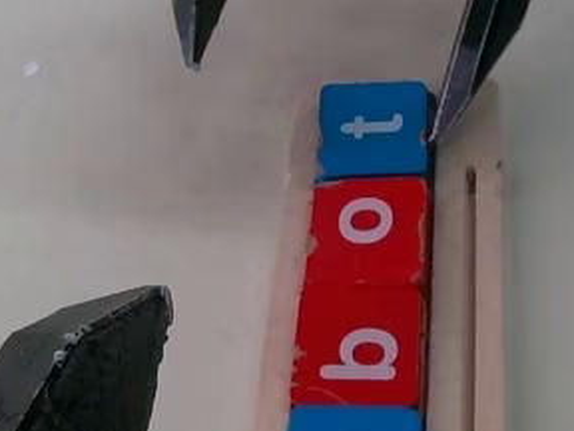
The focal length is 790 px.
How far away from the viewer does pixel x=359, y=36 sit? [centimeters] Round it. Estimated at 25 cm.
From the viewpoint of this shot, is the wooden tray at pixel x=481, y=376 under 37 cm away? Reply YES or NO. YES
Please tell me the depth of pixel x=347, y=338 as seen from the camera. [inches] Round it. Maybe 8 in.
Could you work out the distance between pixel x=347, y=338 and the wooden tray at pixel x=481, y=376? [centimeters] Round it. 3 cm or so.
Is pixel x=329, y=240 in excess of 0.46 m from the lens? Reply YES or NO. NO
